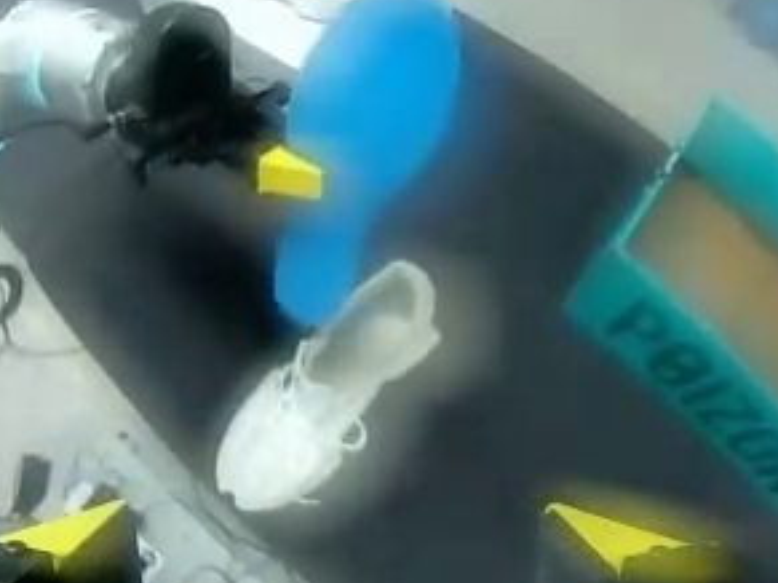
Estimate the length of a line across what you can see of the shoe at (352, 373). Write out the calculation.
Actual size ≈ 27.4 cm
Edge pixels: (230, 496), (434, 292)
Size in the image = √((434 − 230)² + (496 − 292)²) = 288 px
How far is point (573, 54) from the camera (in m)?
1.74
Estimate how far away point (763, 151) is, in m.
0.51
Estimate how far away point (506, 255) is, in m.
0.63
